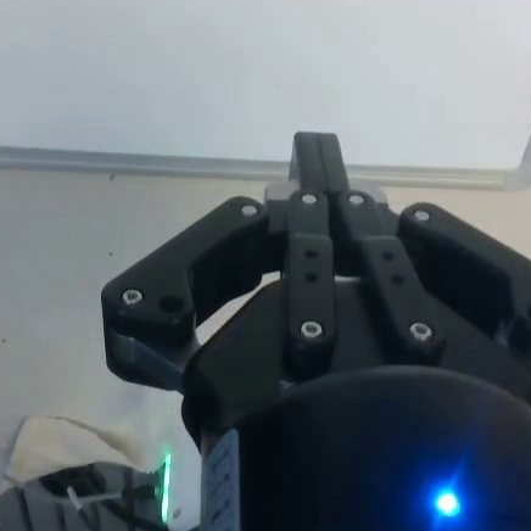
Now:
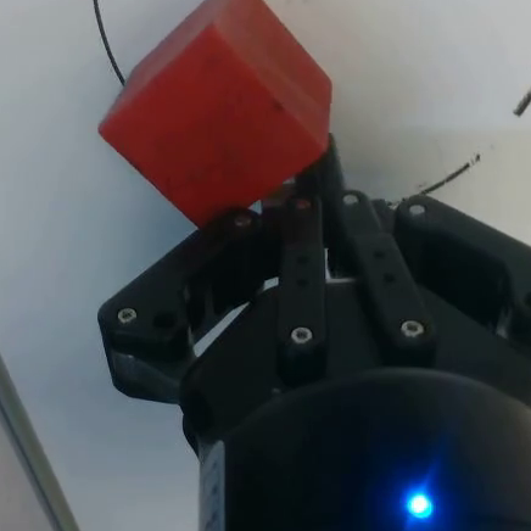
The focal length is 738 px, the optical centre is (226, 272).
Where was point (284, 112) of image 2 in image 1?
out of view
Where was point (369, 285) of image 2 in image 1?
moved
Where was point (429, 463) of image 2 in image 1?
on the gripper
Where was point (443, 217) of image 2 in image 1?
moved
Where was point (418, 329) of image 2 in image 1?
moved
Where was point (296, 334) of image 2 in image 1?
moved
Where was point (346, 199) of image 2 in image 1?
moved
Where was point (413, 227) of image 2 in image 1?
moved
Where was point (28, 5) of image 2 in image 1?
out of view
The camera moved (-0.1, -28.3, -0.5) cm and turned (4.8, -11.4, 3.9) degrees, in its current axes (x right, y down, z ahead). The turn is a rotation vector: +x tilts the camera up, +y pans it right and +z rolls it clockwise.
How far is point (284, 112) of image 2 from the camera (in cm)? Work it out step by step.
Match in image 1: out of view, so can't triangulate
Estimated depth ~ 18.8 cm
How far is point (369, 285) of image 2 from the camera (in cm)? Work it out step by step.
Match in image 1: it moved, so can't triangulate
Estimated depth ~ 15.3 cm
